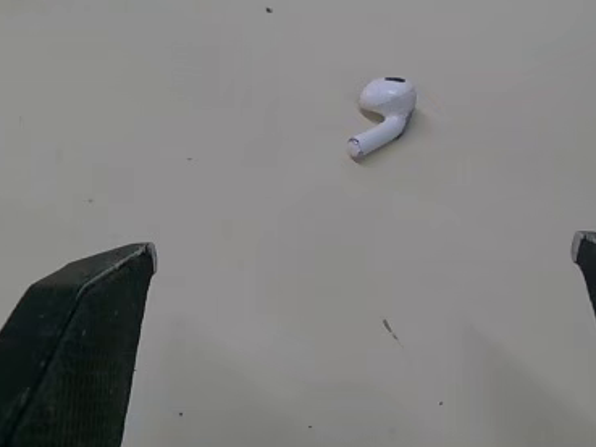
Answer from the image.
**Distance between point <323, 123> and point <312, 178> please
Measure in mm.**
Point <323, 123> and point <312, 178> are 21mm apart.

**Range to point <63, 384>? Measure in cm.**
The range from the camera to point <63, 384> is 6.9cm.

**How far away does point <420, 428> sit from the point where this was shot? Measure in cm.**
The range from the camera to point <420, 428> is 13.5cm.

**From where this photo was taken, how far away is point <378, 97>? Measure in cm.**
From where the picture was taken, point <378, 97> is about 19.1cm away.

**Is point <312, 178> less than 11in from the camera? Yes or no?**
yes

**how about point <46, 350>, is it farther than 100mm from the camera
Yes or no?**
no

